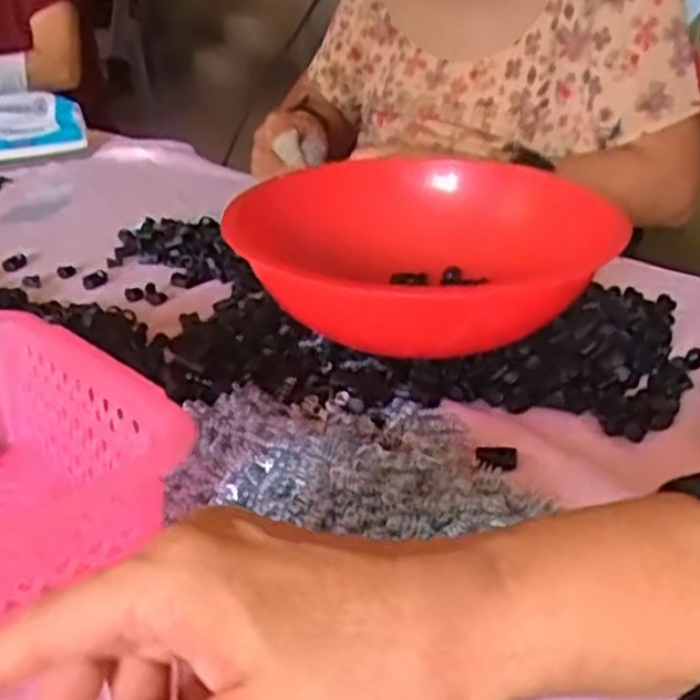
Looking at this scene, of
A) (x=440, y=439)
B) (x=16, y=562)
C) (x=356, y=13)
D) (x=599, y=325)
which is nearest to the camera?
(x=16, y=562)

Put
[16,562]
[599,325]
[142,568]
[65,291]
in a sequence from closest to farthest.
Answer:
1. [142,568]
2. [16,562]
3. [599,325]
4. [65,291]

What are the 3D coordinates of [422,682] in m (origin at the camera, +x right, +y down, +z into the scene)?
(0.017, 0.077, 0.193)

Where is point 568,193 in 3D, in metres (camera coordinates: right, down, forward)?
(0.147, -0.105, 0.583)

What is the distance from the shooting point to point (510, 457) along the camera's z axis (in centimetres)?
46.2

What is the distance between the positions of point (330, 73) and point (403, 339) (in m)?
0.699

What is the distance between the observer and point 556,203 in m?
0.575

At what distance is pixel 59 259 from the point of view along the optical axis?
2.476 ft

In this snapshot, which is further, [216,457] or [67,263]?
[67,263]

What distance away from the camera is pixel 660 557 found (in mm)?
210

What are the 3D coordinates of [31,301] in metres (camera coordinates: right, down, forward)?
(-0.248, -0.037, 0.669)

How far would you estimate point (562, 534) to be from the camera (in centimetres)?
21.7

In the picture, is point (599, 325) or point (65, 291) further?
point (65, 291)

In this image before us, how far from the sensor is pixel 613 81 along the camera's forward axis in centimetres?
83.1

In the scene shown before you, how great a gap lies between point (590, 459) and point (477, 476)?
0.073 metres

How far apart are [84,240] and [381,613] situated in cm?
67.2

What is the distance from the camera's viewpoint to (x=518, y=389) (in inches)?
20.52

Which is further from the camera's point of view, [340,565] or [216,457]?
[216,457]

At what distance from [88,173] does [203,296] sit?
42.3 centimetres

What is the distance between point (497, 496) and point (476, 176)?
27.7 cm

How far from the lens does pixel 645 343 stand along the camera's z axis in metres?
0.557

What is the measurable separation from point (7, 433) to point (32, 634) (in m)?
0.292

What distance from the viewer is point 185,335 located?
24.10 inches
